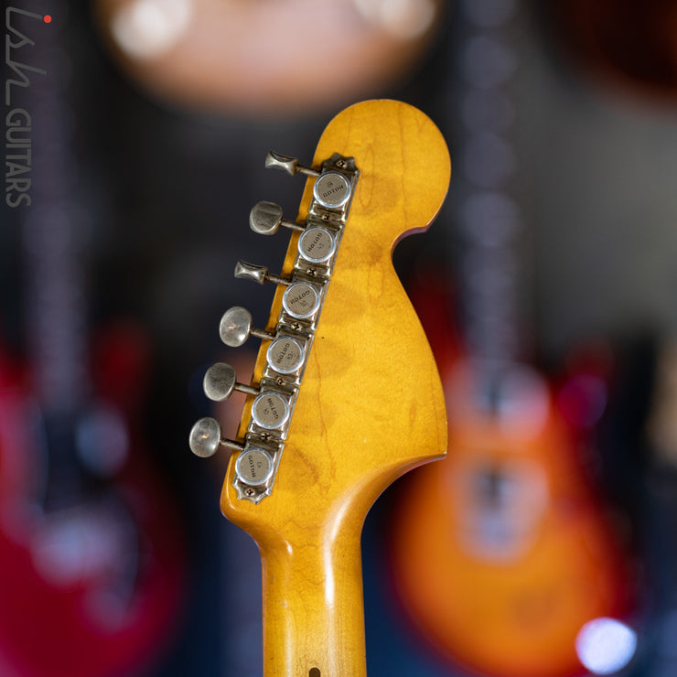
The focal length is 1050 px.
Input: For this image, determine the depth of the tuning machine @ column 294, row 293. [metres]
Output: 0.468
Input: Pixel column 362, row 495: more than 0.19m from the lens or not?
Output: yes
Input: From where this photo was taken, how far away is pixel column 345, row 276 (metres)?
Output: 0.476
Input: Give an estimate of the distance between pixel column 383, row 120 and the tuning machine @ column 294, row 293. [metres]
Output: 0.090
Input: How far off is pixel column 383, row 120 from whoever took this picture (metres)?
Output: 0.479
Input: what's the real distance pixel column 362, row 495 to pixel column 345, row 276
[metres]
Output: 0.101
